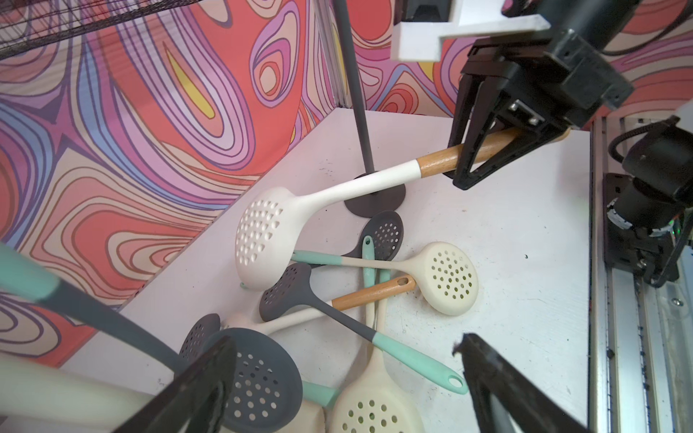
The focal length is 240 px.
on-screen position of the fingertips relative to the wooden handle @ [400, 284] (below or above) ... below
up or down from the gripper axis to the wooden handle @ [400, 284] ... down
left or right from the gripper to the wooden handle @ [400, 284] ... right
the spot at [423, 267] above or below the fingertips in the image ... above
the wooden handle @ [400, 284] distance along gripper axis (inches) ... 8.3
